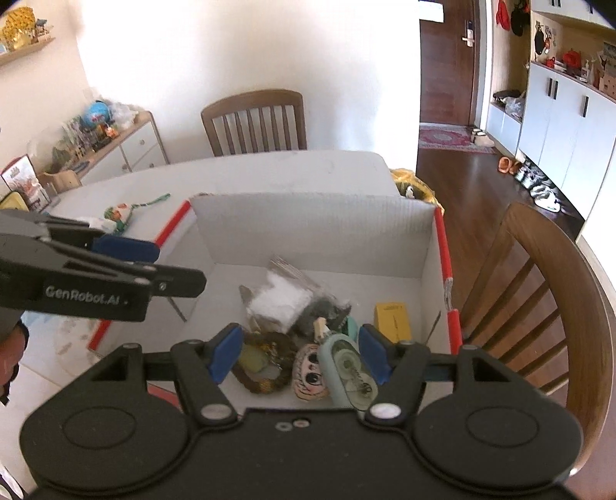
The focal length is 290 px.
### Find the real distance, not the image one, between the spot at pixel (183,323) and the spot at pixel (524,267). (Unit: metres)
0.546

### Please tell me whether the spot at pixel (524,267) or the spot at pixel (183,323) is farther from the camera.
spot at pixel (524,267)

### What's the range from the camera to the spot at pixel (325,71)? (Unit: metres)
1.021

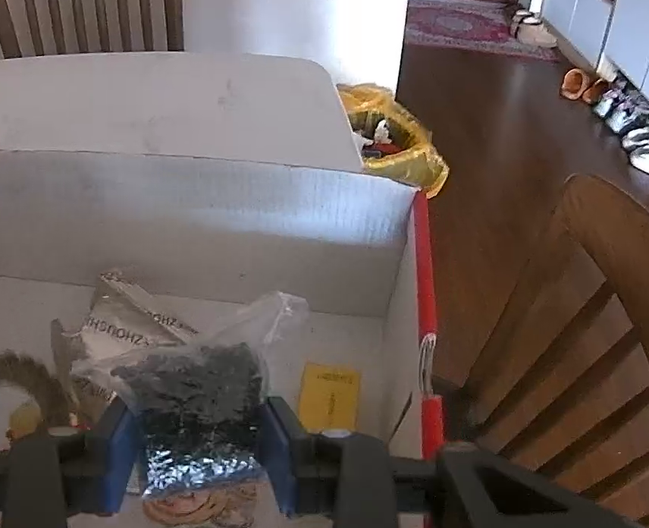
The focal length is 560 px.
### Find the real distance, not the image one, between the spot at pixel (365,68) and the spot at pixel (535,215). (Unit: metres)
0.710

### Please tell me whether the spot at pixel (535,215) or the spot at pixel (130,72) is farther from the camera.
spot at pixel (535,215)

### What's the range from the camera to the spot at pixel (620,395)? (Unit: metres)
1.178

